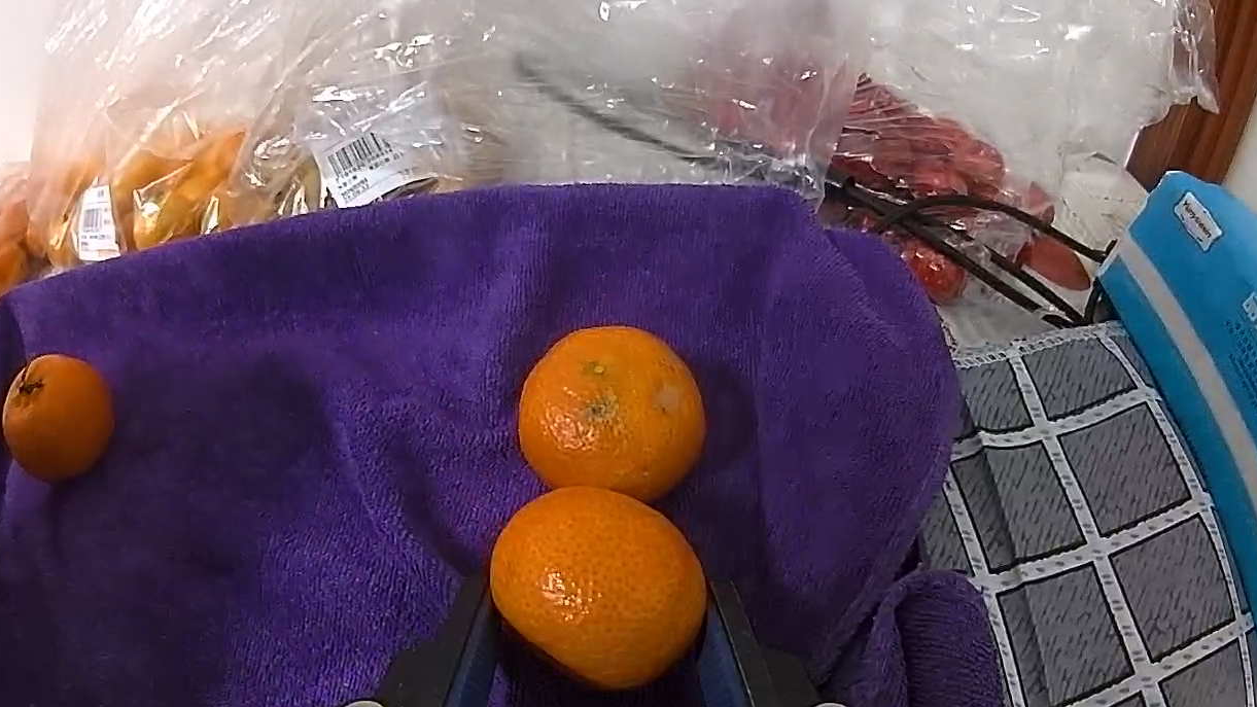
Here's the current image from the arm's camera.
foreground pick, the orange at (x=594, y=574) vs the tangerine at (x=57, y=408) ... The orange.
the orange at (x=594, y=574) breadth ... 0.039 meters.
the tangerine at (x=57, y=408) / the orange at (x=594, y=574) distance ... 0.173 meters.
